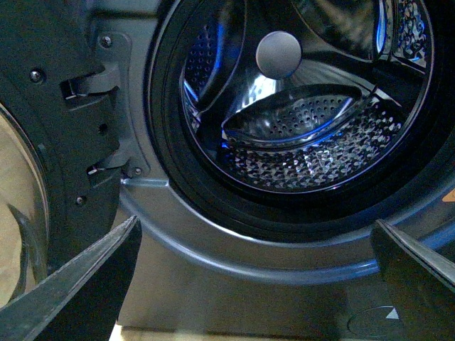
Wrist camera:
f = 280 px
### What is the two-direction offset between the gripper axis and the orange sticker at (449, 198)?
right 258 mm, down 128 mm

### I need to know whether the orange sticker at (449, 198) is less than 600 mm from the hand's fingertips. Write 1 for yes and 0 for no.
1

